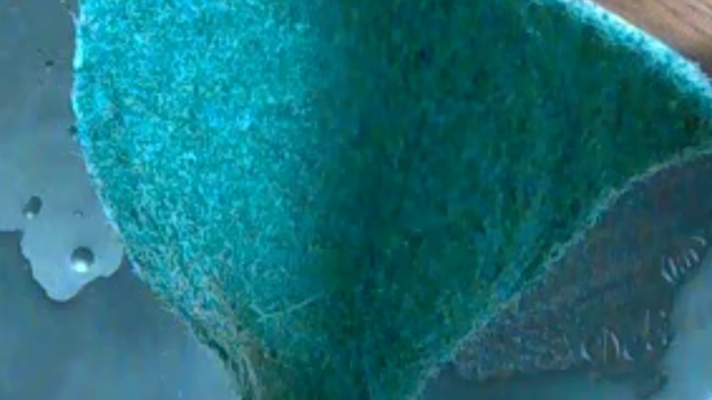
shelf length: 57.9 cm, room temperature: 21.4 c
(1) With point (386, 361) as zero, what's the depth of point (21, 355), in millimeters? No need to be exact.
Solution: 197
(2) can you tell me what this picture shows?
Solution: a close-up of a fuzzy teal-green piece of material on a wet grey surface, with a bit of brown wood in the top right corner.
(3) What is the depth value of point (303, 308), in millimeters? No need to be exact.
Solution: 74
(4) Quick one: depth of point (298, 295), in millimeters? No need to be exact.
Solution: 74
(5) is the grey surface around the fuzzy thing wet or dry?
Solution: wet
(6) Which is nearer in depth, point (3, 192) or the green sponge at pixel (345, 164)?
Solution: green sponge at pixel (345, 164)
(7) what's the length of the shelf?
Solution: 57.9 cm
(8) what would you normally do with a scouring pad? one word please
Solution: cleaning
